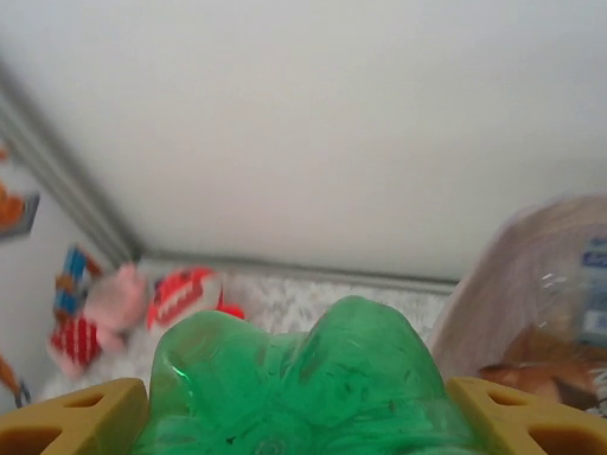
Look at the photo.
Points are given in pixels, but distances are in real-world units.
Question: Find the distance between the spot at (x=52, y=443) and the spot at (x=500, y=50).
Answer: 472 mm

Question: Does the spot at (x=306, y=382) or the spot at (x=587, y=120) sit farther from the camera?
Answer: the spot at (x=587, y=120)

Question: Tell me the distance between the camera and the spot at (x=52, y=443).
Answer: 65 mm

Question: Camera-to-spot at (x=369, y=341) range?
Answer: 80 mm

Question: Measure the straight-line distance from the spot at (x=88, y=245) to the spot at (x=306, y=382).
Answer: 962 mm

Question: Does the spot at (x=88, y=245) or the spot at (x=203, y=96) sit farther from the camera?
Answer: the spot at (x=88, y=245)

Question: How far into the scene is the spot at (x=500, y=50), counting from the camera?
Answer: 435 mm

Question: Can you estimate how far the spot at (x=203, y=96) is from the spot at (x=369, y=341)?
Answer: 599 mm

